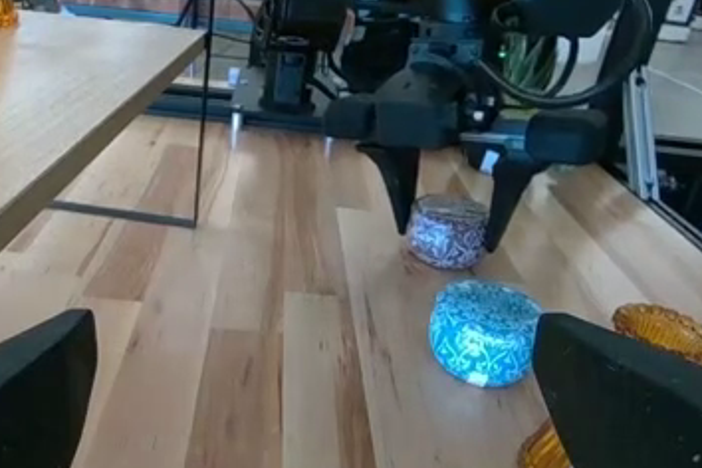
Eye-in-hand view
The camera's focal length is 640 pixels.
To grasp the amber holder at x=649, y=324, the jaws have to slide right.
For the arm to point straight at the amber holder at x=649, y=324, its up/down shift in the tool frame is 65 millimetres down.
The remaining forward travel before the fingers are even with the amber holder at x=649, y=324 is 136 millimetres.
